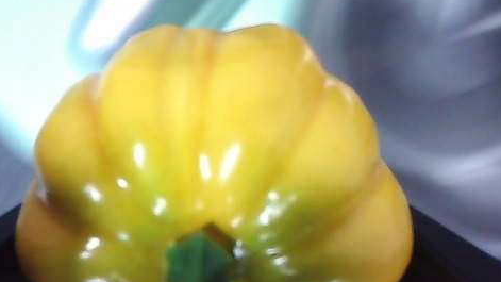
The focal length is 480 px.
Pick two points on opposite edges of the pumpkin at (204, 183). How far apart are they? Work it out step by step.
Real size ≈ 7.0 cm
Edge pixels: (34, 183), (397, 183)
Size in pixels = 397 − 34 = 363 px
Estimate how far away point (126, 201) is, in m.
0.08
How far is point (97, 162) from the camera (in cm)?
8.6
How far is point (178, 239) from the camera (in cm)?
8.3
